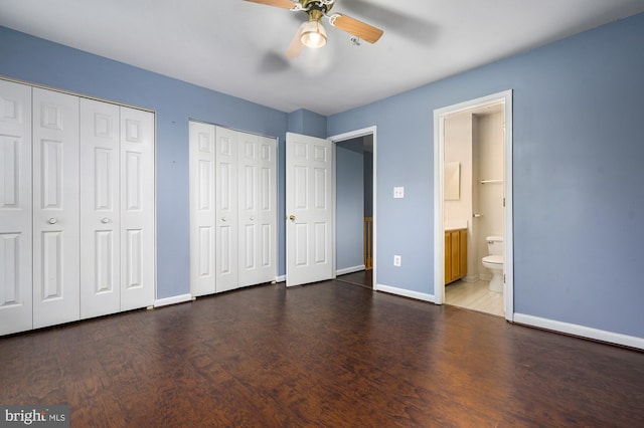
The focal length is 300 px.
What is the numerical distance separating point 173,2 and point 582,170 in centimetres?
337

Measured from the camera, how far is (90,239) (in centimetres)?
274

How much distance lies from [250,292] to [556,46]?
13.0ft

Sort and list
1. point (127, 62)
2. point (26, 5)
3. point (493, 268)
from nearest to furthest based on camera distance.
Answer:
point (26, 5)
point (127, 62)
point (493, 268)

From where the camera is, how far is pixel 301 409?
152 centimetres

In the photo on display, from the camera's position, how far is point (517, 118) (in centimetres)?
271

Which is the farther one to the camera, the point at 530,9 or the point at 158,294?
the point at 158,294

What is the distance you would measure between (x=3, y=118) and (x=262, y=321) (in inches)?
106

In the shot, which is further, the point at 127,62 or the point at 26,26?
the point at 127,62

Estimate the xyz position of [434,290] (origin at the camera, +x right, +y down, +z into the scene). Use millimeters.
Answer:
(1255, 861, 3299)

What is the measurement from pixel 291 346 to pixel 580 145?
9.26 feet

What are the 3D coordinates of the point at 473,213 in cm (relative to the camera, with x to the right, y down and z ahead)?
(226, -1, 441)

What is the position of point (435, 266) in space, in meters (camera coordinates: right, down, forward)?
(1.26, 0.59, 3.29)

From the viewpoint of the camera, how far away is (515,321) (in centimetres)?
270

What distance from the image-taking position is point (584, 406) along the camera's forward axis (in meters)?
1.54

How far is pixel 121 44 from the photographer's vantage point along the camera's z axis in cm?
258

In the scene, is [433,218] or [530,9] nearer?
[530,9]

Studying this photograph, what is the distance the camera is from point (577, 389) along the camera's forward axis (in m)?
1.69

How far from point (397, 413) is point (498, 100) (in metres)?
2.82

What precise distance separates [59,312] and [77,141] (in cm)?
154

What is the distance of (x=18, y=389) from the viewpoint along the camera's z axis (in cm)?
167

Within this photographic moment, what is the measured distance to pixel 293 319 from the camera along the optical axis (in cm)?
278

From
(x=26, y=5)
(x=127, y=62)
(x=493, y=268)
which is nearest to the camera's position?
(x=26, y=5)
